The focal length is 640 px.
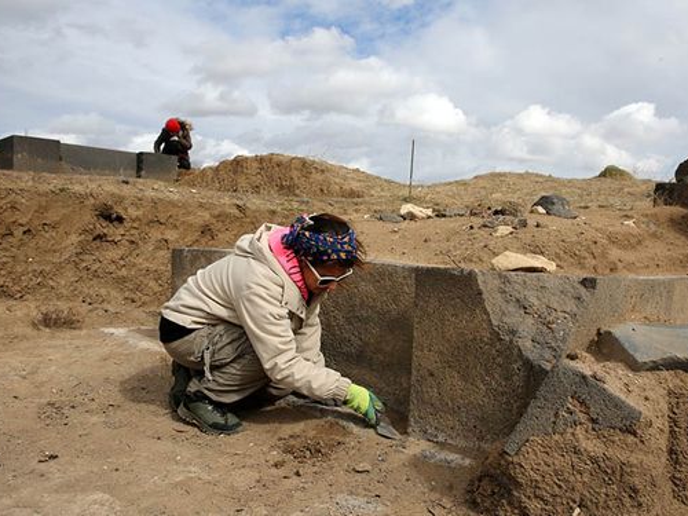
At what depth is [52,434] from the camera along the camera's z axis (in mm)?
3045

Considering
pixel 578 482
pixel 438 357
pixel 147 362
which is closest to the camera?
pixel 578 482

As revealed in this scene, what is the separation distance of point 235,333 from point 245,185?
27.6 ft

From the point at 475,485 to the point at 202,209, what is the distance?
18.1ft

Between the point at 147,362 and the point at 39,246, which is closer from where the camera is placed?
the point at 147,362

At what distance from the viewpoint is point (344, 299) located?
11.5 feet

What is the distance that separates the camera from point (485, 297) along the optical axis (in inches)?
107

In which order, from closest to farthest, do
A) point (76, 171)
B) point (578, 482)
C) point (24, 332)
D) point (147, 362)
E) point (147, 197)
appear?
1. point (578, 482)
2. point (147, 362)
3. point (24, 332)
4. point (147, 197)
5. point (76, 171)

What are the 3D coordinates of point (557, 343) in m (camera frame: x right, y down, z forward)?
(0.87, 0.35, 2.57)

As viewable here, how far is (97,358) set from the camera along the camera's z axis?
4359 millimetres

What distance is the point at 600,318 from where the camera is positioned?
2.70m

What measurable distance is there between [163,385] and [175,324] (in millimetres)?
951

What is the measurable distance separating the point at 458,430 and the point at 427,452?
17cm

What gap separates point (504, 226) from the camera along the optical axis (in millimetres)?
3740

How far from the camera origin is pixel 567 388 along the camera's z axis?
222 centimetres

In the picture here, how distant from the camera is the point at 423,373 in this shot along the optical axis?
293cm

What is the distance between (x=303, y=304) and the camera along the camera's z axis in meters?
2.90

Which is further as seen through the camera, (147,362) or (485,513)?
(147,362)

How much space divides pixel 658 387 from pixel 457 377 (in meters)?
0.82

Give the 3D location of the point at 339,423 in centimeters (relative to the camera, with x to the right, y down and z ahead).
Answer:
(-2, 79, 310)

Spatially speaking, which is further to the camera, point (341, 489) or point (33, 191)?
point (33, 191)

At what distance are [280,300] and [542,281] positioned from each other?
112cm

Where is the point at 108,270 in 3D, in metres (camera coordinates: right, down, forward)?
(-2.43, 0.13, 6.80)
